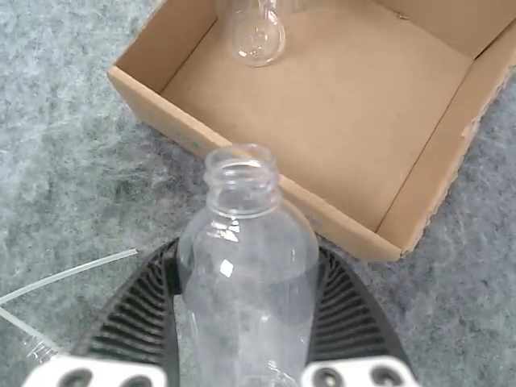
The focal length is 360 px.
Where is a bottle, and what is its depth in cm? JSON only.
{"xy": [247, 250], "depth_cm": 11.9}
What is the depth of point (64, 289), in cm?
19.8
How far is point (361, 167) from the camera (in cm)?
22.1
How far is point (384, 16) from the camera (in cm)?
24.5
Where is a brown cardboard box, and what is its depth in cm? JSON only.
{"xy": [369, 106], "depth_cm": 23.0}
